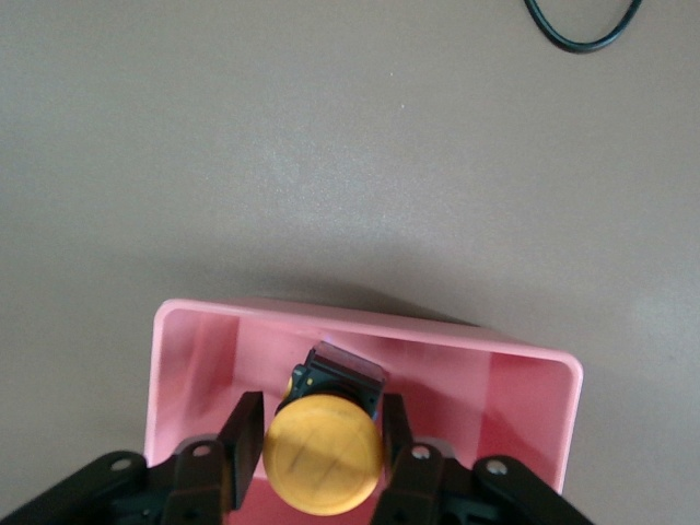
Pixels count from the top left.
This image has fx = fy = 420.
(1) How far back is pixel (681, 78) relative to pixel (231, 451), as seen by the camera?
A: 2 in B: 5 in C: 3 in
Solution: C: 3 in
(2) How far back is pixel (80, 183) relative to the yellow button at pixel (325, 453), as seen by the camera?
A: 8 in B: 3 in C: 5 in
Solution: B: 3 in
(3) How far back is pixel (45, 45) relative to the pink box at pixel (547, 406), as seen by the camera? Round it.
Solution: 2 in
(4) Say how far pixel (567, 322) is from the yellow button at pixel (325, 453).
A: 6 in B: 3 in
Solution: A: 6 in
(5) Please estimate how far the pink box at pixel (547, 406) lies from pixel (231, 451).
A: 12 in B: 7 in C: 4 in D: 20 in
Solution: C: 4 in
